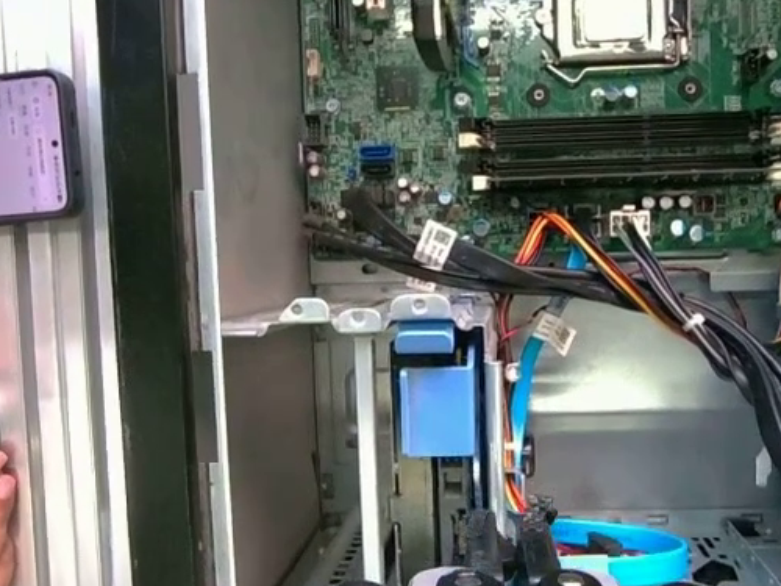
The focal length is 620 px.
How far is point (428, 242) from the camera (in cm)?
24.7
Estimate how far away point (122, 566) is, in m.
0.36
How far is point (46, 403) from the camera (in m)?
0.35
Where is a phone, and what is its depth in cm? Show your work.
Location: (17, 146)
Opposite edges: (17, 73), (28, 221)
Size in the image = sqrt((28 - 17)^2 + (221 - 73)^2) = 148 px
Actual size: about 7.9 cm
Depth = focal length * actual size / size in the image = 620 * 7.9 / 148 = 33.1 cm
